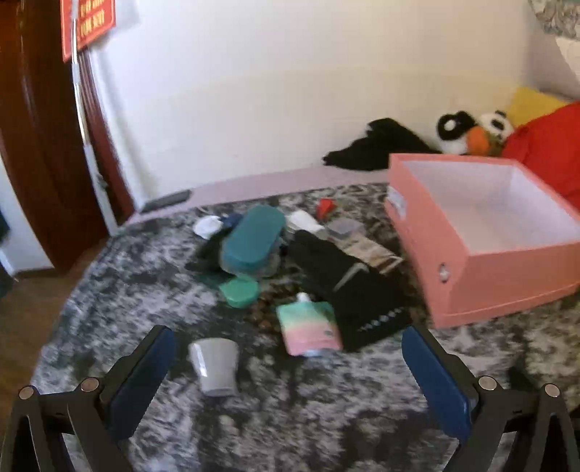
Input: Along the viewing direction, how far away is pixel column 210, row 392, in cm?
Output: 25.8 centimeters.
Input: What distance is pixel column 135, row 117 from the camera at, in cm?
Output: 75.7 centimeters.
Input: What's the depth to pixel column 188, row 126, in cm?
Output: 79.6 centimeters.
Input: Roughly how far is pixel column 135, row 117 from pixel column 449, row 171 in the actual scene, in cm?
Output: 110.6 centimeters.
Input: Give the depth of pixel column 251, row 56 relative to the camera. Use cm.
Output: 64.0 centimeters.
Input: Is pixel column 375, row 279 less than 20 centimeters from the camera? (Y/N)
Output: N.
